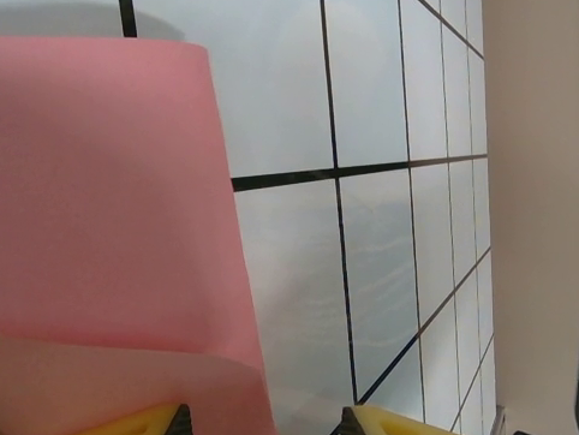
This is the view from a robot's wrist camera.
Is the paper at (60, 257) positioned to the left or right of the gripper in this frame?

left

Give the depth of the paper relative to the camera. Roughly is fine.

The depth is 9cm.

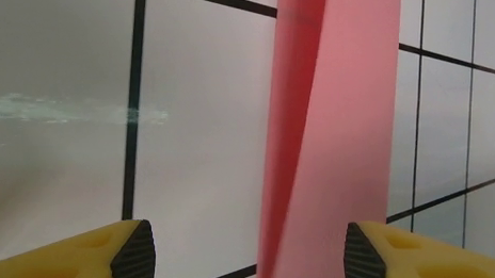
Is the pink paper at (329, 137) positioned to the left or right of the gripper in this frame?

right

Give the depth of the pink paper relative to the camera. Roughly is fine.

The depth is 19cm.

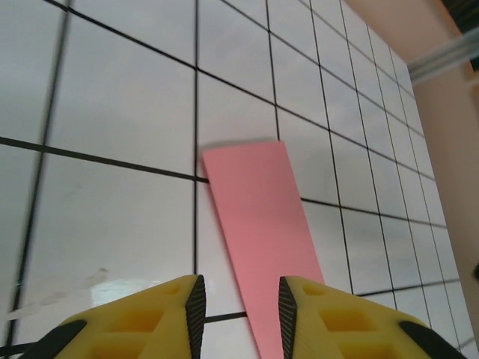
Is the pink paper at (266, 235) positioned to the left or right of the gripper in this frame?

right

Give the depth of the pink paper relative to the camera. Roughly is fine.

The depth is 26cm.

